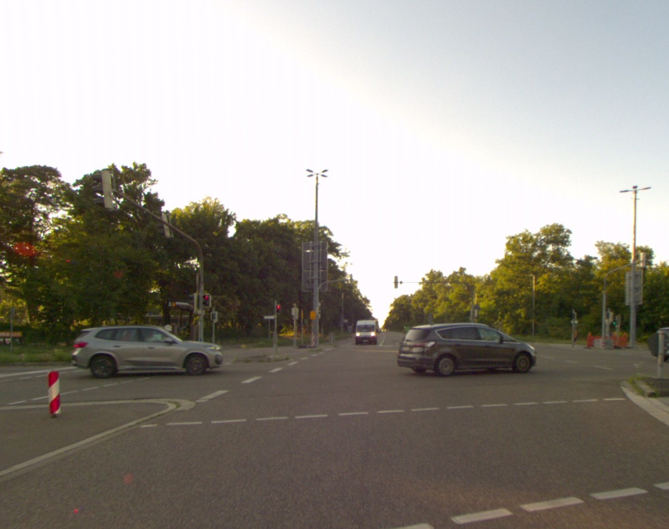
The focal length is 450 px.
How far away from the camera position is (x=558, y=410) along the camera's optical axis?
26.6 feet

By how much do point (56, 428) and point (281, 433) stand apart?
3.97 meters

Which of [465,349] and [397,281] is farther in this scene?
[397,281]

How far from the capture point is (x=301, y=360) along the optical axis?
21.3 metres

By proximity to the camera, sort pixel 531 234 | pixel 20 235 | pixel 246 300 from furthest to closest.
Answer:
pixel 531 234
pixel 20 235
pixel 246 300

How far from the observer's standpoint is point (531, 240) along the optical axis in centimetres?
7515

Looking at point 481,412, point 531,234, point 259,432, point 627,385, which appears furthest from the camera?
point 531,234

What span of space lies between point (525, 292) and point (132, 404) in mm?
74642

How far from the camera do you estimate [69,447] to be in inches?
247

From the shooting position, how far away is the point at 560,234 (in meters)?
74.2

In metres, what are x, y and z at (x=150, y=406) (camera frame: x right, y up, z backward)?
(-4.03, -3.11, -9.59)

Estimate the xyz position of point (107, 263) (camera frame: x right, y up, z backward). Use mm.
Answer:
(-19163, -147, -39281)

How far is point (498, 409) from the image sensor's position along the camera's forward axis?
835 centimetres

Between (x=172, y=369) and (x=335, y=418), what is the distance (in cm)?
798

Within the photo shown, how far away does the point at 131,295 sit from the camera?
39513mm

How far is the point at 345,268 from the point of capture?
7462cm

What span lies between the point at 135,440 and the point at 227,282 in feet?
135

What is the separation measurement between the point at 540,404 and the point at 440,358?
4.30m

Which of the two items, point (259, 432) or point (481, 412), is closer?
point (259, 432)

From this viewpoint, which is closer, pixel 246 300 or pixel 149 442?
pixel 149 442

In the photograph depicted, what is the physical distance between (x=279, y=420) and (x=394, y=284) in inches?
1267

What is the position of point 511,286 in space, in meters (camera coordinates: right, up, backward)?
(30.36, -3.92, -75.82)

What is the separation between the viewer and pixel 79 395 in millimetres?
11124
